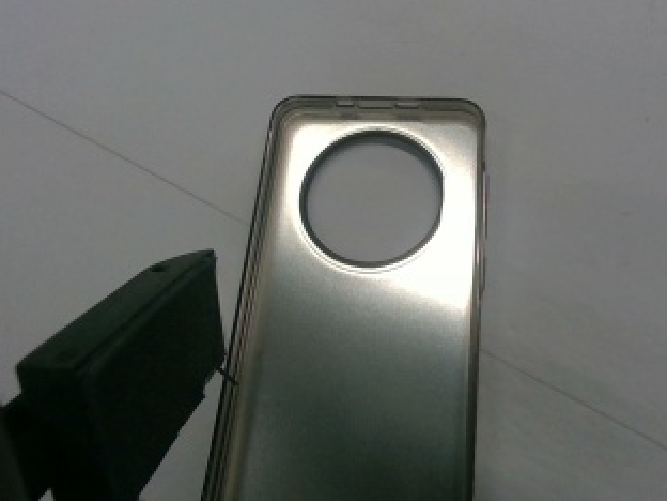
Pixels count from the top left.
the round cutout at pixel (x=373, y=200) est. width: 2.0 in
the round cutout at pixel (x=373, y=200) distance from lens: 6.9 in
